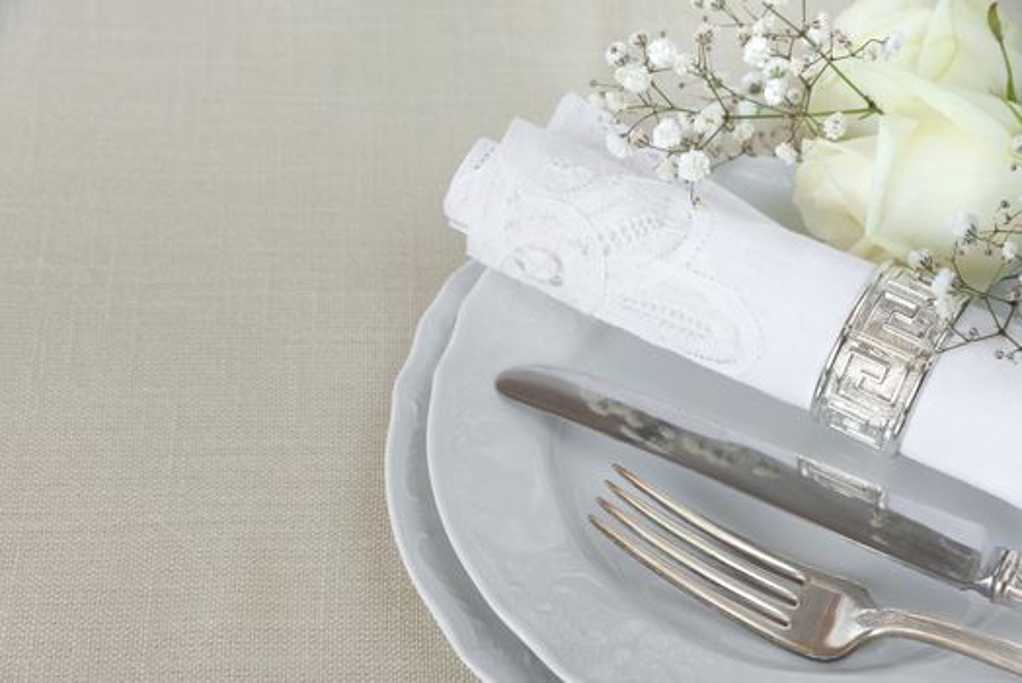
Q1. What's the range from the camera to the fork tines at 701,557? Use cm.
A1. 48.7 cm

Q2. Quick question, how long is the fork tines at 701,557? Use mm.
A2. 52 mm

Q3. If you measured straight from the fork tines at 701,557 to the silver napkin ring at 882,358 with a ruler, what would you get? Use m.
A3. 0.064 m

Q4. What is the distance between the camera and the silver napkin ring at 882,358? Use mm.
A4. 495 mm

